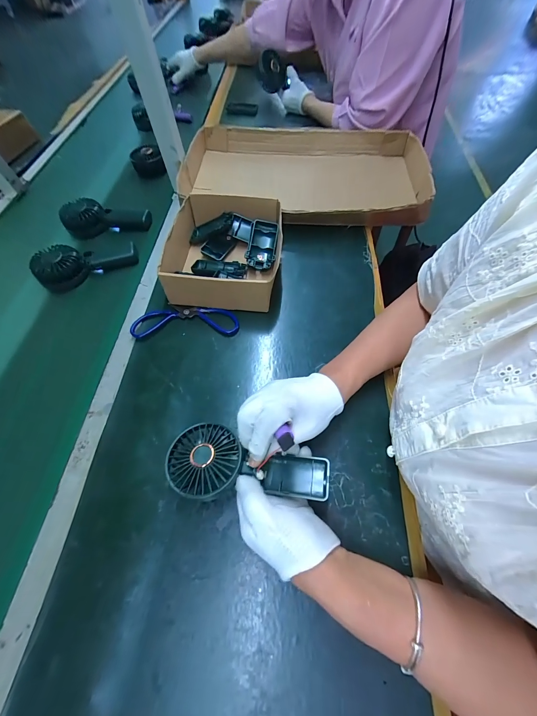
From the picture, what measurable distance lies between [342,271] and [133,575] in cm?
53.3

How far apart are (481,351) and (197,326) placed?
0.373 meters

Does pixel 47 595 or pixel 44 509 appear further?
pixel 44 509

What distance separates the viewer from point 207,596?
0.970 feet

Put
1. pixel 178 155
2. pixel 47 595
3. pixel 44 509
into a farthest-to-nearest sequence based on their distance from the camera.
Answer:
pixel 178 155, pixel 44 509, pixel 47 595

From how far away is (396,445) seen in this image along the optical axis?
293 millimetres

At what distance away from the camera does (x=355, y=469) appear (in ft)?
1.166

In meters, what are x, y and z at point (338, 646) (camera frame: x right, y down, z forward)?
(0.070, 0.289, 0.280)

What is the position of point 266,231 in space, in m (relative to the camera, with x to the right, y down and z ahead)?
(-0.003, -0.235, 0.517)

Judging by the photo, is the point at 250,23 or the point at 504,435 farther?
the point at 250,23

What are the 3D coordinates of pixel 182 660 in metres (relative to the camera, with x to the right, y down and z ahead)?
(-0.084, 0.293, 0.270)

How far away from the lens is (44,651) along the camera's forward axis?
27.4 cm

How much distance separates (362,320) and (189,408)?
0.305 meters

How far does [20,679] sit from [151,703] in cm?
13.0

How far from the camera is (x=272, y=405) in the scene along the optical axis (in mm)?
306

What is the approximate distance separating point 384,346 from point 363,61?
72.1cm

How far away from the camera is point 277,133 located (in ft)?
2.231

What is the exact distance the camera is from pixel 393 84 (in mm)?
635

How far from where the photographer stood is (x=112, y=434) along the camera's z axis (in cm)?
37.5

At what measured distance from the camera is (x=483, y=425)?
19.7 centimetres

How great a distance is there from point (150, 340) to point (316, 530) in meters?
0.352

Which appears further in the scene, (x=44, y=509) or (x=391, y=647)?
(x=44, y=509)

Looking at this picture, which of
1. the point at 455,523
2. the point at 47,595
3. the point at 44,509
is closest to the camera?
the point at 455,523
